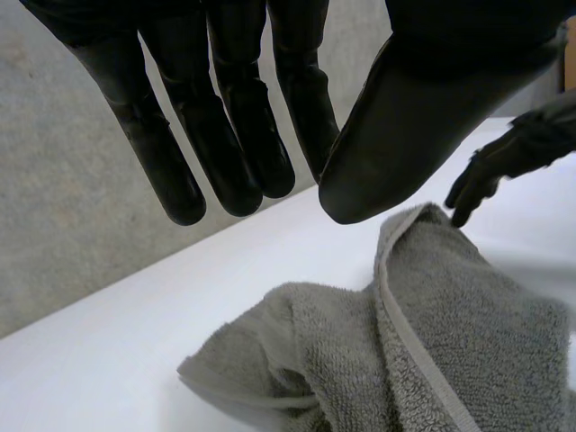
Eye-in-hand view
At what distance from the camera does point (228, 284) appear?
Roughly 53.2cm from the viewpoint.

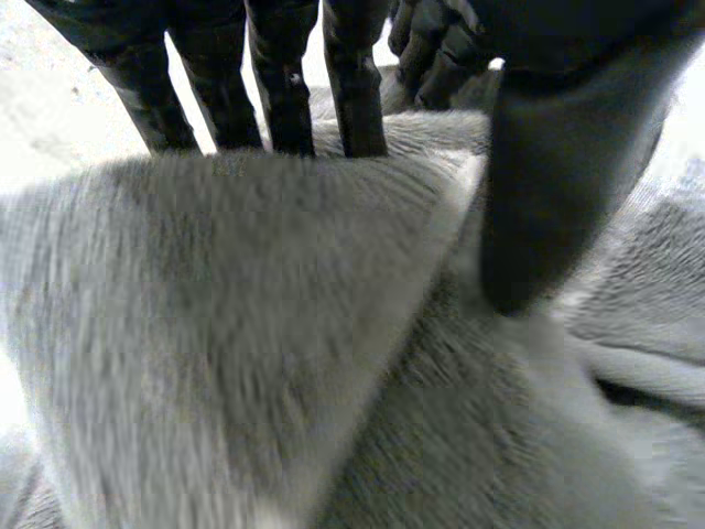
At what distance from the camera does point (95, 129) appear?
Roughly 60.9cm from the viewpoint.

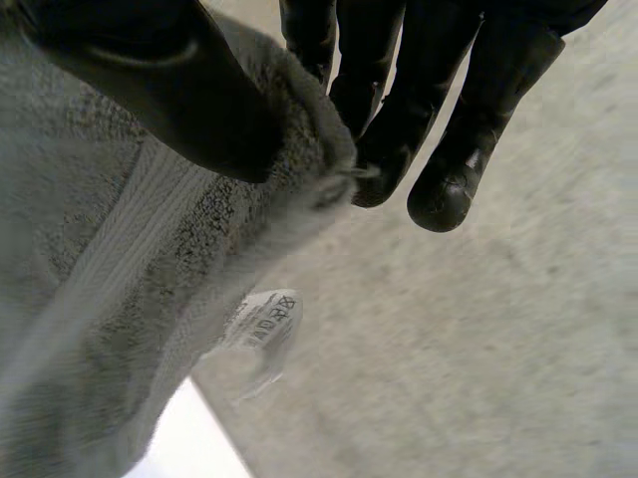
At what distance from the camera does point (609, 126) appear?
Roughly 60.6cm from the viewpoint.

